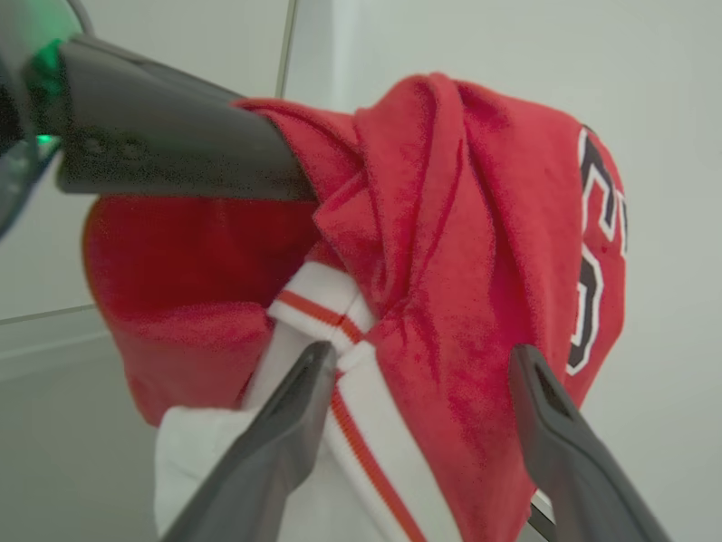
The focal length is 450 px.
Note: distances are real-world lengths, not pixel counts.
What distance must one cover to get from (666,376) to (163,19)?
2.745ft

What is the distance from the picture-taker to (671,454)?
517 millimetres

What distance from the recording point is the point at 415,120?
4.71 inches

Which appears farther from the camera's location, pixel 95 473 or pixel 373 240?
pixel 95 473

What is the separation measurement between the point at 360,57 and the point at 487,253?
0.935m

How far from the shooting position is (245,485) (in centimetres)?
7.1

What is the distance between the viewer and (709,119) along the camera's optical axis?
460mm

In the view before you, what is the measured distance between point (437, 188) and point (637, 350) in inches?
22.65

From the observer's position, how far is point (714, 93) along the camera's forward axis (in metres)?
0.455

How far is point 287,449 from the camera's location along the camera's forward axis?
0.264 ft

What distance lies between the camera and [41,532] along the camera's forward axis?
1.490 feet

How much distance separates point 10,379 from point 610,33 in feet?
2.990

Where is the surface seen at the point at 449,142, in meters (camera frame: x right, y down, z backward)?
(0.023, -0.033, -0.115)

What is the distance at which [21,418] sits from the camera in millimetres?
595

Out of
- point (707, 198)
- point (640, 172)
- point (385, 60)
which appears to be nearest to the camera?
point (707, 198)

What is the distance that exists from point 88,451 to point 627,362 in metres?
0.708

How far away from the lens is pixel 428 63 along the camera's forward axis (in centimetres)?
79.2

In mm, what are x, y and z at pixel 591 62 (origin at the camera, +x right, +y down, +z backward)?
(299, -273, -569)

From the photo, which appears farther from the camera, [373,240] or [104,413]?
[104,413]

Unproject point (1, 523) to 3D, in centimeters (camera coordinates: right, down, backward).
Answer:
(-37.0, 25.8, -46.2)

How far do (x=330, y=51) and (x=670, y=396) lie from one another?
0.824 m

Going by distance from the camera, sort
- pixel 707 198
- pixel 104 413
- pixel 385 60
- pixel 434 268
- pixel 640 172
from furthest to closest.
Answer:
pixel 385 60
pixel 104 413
pixel 640 172
pixel 707 198
pixel 434 268
